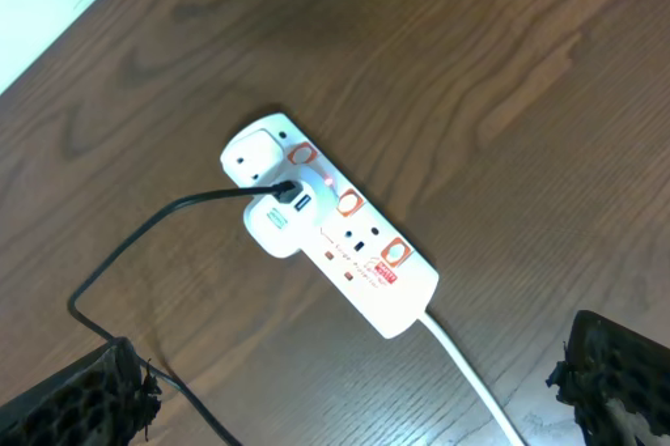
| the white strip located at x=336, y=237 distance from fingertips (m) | 0.244 |
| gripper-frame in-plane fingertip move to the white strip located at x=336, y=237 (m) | left 0.003; down 0.090 |
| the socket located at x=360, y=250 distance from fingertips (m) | 0.242 |
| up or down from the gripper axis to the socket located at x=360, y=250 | down |
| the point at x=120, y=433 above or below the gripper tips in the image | below |
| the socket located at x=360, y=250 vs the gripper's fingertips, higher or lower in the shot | higher |
